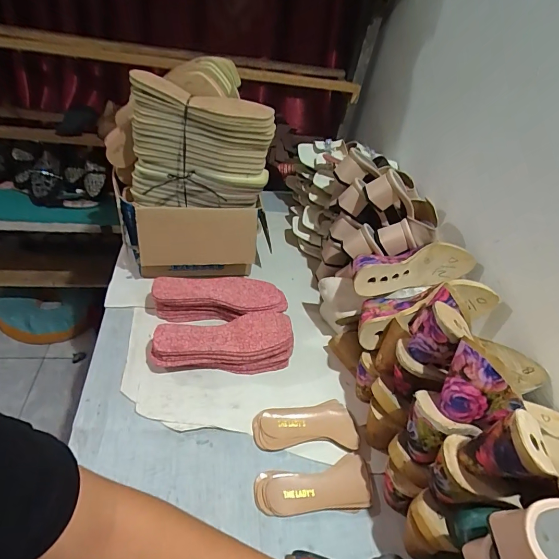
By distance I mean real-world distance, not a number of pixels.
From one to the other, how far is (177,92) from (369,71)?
2.272 feet

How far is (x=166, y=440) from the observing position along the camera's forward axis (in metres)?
0.554

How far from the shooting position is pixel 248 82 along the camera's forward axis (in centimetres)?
100.2

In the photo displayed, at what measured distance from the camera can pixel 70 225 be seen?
43.54 inches

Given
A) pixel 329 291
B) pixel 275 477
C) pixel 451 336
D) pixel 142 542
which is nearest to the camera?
pixel 142 542

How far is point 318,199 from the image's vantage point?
0.895 metres

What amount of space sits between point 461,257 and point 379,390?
294 millimetres

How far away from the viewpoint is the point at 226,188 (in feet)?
2.265

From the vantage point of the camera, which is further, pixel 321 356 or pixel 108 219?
pixel 108 219

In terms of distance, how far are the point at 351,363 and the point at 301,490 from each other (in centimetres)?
23.8

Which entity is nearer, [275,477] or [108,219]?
[275,477]

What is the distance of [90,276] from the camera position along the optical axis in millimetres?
1474

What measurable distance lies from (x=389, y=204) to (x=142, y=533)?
0.617 metres

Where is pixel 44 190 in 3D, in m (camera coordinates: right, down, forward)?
(-0.694, -0.262, 1.088)

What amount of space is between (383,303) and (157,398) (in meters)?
0.411

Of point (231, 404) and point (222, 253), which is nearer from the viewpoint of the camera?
point (231, 404)

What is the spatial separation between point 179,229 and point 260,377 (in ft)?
1.042

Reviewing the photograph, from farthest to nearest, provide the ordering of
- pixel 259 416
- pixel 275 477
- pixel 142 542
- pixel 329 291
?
pixel 329 291
pixel 259 416
pixel 275 477
pixel 142 542

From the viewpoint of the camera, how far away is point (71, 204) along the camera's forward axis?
112.2 cm

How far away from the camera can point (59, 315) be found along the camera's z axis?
1.467 metres

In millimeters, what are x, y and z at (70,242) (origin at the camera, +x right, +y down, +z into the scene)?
(-948, -169, 1670)

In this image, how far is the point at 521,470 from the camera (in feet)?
1.108

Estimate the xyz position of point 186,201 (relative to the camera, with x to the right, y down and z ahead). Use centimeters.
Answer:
(-17.8, -14.9, 70.7)
